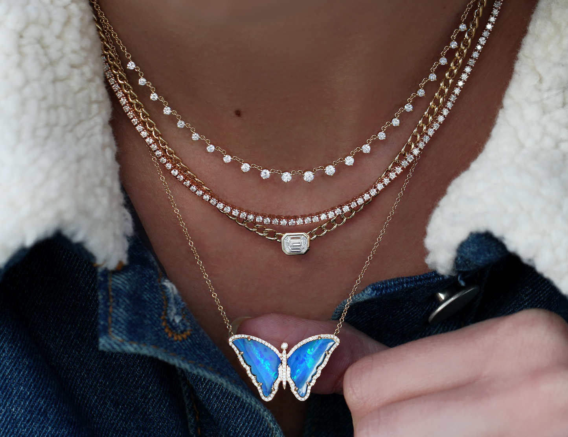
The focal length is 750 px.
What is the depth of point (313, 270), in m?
0.225
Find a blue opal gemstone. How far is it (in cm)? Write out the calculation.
Pixel: (307, 362)
Edge pixels: (295, 383), (321, 338)
Size in the image = sqrt((321 - 295)**2 + (383 - 338)**2) = 52 px
True size ~ 1.4 cm
Depth = focal length * true size / size in the image = 750 * 1.4 / 52 = 20.2 cm
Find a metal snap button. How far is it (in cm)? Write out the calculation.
Pixel: (452, 302)
Edge pixels: (427, 319), (477, 285)
Size in the image = sqrt((477 - 427)**2 + (319 - 285)**2) = 60 px
True size ~ 1.7 cm
Depth = focal length * true size / size in the image = 750 * 1.7 / 60 = 21.2 cm
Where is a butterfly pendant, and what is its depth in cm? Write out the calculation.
Pixel: (283, 362)
Edge pixels: (241, 362), (326, 362)
Size in the image = 326 - 241 = 85 px
True size ~ 2.3 cm
Depth = focal length * true size / size in the image = 750 * 2.3 / 85 = 20.3 cm
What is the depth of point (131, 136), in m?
0.225
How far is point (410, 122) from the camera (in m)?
0.230
